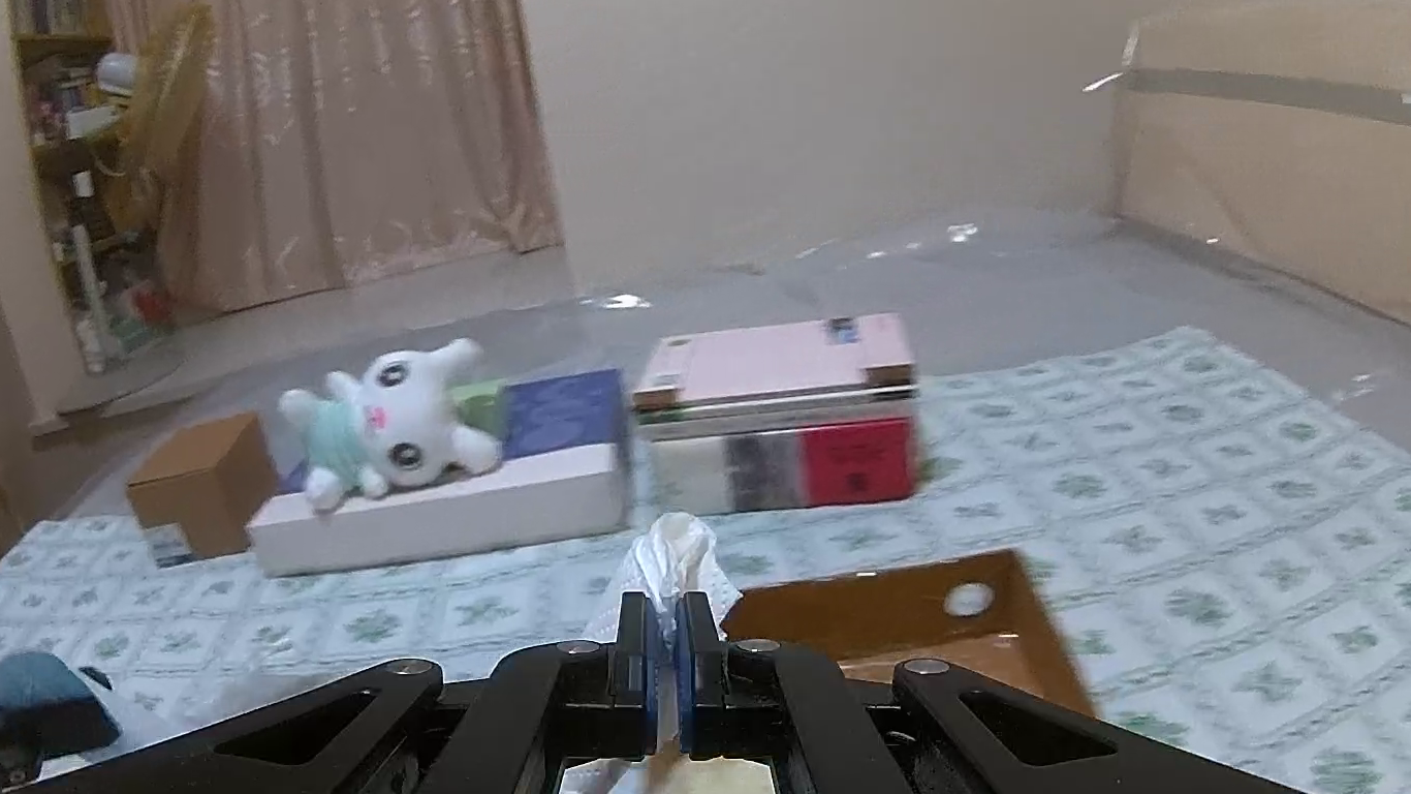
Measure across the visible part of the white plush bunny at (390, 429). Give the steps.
Physical size ≈ 11.5 cm
Edges: (374, 361), (405, 487)
Apparent size = sqrt((405 - 374)^2 + (487 - 361)^2) = 130 px
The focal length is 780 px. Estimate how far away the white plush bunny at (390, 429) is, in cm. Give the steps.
Depth = focal length * physical size / apparent size = 780 * 11.5 / 130 = 69.0 cm
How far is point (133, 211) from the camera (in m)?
1.907
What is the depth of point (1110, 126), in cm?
137.4
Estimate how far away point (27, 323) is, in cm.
147.4
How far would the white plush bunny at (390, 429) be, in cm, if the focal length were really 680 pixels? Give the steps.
Depth = focal length * physical size / apparent size = 680 * 11.5 / 130 = 60.2 cm
